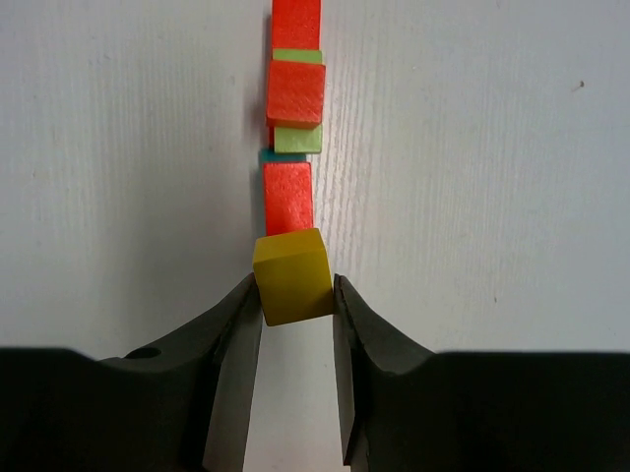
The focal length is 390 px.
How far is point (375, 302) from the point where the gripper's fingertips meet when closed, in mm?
114

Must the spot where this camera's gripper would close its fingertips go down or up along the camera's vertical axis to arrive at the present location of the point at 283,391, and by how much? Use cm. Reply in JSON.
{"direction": "down", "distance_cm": 8.2}

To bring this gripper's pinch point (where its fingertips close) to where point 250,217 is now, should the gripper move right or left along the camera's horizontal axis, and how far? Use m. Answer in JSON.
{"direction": "left", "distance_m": 0.033}

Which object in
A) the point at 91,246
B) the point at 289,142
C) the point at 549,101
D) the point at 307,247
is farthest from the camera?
the point at 549,101

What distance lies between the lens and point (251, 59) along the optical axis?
0.22 metres

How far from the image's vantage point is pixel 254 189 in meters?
0.23

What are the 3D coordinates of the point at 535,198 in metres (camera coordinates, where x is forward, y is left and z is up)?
(0.257, -0.147, 0.029)

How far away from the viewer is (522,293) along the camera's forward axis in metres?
0.27

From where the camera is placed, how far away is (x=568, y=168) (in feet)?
0.84

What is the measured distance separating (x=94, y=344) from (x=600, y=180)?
346 mm

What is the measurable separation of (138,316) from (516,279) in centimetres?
24.8

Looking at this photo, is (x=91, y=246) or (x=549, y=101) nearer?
(x=91, y=246)

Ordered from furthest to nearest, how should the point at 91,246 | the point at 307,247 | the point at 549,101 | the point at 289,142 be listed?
the point at 549,101
the point at 91,246
the point at 289,142
the point at 307,247

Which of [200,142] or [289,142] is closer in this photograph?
[289,142]

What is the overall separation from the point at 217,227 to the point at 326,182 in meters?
0.07

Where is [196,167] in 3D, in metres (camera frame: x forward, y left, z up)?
(0.223, 0.069, 0.043)

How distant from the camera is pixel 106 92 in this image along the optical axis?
210 millimetres

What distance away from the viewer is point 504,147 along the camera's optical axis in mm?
248

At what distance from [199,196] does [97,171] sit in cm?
5.7

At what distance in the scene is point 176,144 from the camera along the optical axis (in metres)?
0.22

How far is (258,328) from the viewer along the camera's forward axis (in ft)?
0.48

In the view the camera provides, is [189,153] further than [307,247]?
Yes

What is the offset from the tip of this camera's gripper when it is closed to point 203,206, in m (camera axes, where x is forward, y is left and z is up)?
(0.078, 0.060, 0.038)

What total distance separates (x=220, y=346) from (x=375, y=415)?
1.55 inches

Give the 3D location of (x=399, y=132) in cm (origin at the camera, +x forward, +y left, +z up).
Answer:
(23.7, -5.2, 6.8)

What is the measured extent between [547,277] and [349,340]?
0.23 meters

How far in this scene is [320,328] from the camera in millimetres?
249
